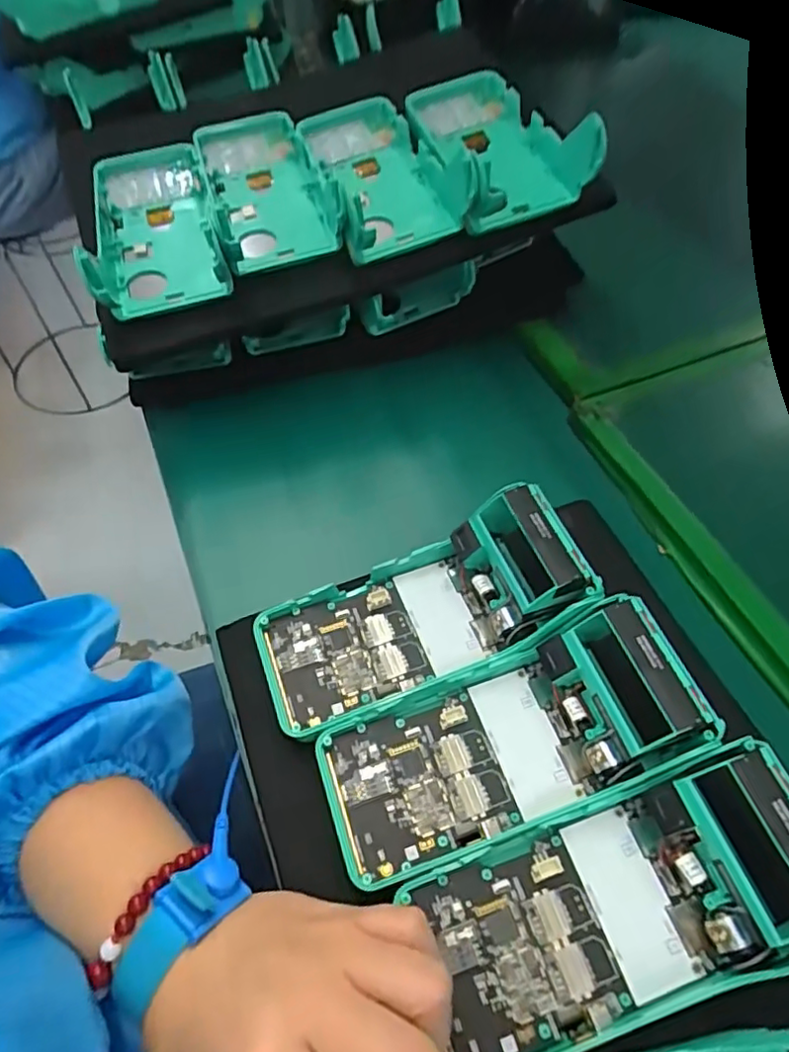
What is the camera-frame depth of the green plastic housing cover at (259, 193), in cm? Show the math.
Opposite edges: (249, 116), (290, 265)
Actual size parallel to the image plane ≈ 11.0 cm
Apparent size = sqrt((290 - 249)^2 + (265 - 116)^2) = 155 px
Focal length ≈ 600 px
Depth = focal length * actual size / apparent size = 600 * 11.0 / 155 = 42.6 cm
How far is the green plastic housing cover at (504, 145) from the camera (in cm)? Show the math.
Opposite edges: (444, 165), (598, 114)
Actual size parallel to the image plane ≈ 11.2 cm
Apparent size = sqrt((598 - 444)^2 + (165 - 114)^2) = 162 px
Depth = focal length * actual size / apparent size = 600 * 11.2 / 162 = 41.5 cm
